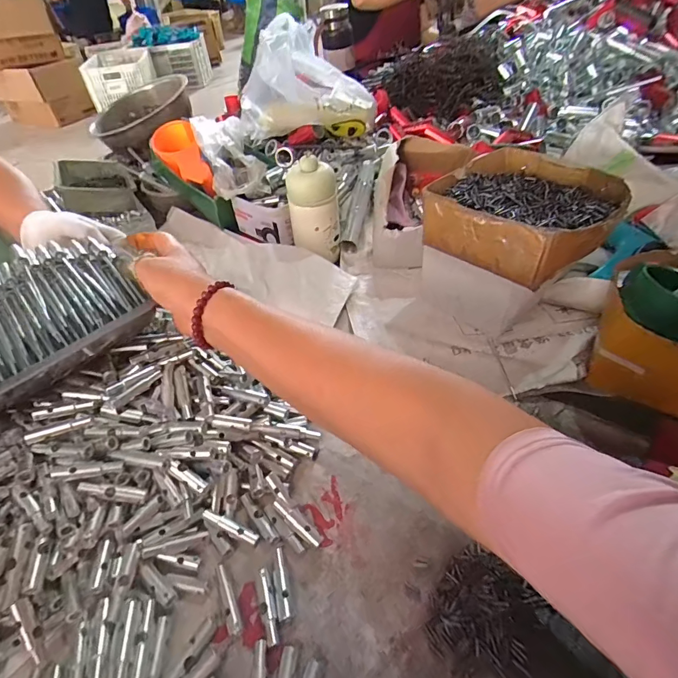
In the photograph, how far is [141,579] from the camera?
32.2 centimetres

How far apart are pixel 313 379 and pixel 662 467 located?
1.052ft

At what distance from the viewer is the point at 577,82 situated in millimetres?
941

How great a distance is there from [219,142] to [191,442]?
1.683ft

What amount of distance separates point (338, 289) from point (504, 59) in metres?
0.830

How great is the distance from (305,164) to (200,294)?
0.902 ft

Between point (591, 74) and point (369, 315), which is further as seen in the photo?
point (591, 74)

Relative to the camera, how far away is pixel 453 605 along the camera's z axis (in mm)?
305

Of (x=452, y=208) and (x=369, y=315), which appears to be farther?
(x=369, y=315)

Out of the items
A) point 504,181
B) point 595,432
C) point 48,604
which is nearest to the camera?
point 48,604

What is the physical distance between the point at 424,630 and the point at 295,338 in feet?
0.753

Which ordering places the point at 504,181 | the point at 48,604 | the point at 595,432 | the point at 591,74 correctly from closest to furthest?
1. the point at 48,604
2. the point at 595,432
3. the point at 504,181
4. the point at 591,74

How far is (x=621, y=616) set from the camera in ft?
0.554

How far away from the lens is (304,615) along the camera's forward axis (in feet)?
1.026

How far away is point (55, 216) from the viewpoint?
1.640ft

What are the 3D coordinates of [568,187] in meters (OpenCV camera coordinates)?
(0.274, -0.180, 0.500)

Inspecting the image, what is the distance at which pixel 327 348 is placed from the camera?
12.07 inches

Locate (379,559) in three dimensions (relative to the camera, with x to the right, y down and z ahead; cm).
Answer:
(3.3, 17.7, 33.7)

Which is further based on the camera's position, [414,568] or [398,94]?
[398,94]

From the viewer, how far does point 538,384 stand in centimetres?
43.1

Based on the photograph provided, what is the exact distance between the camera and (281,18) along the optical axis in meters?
0.583

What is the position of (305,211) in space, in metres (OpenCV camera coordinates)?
(-0.046, -0.173, 0.569)

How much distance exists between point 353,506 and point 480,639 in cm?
13.1
